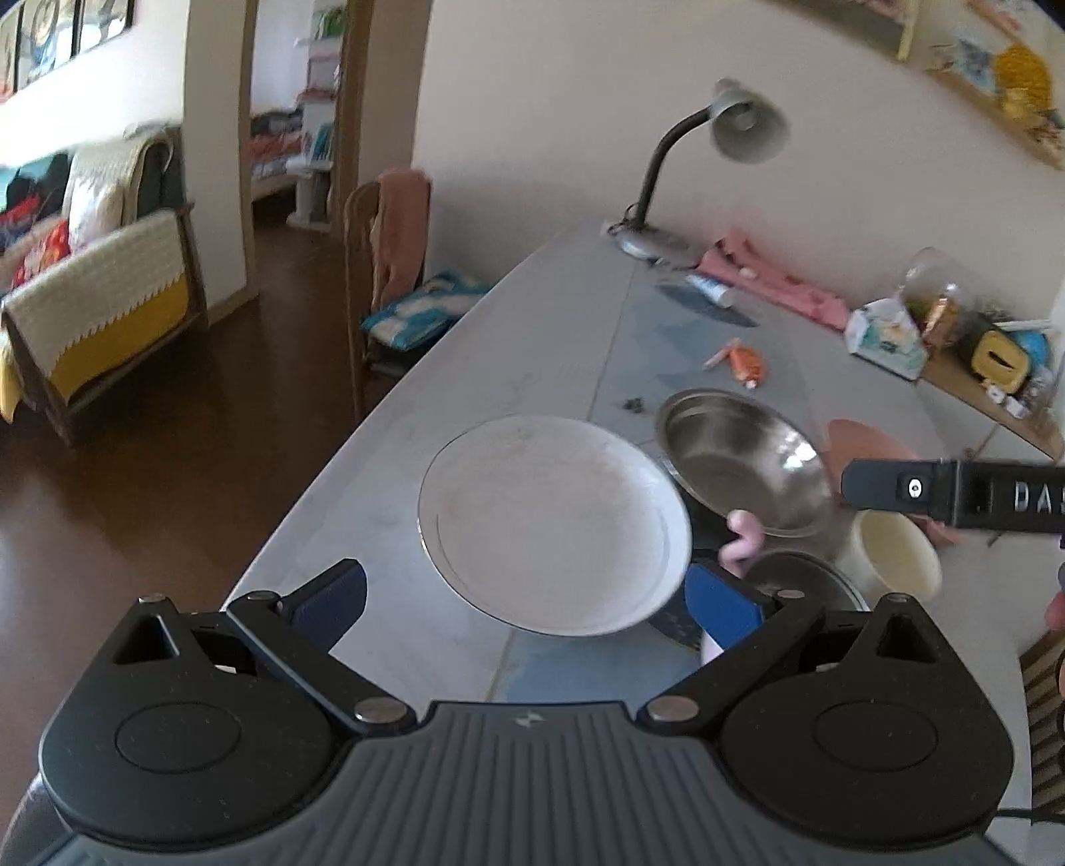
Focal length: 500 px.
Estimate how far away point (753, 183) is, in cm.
97.2
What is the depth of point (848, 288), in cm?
102.9
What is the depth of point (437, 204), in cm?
124.1
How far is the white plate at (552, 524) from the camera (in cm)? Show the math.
Physical span ≈ 20.2 cm
Edges: (418, 517), (690, 535)
Apparent span = √((690 − 418)² + (535 − 517)²) = 273 px
Depth = focal length × physical span / apparent span = 500 × 20.2 / 273 = 37.0 cm
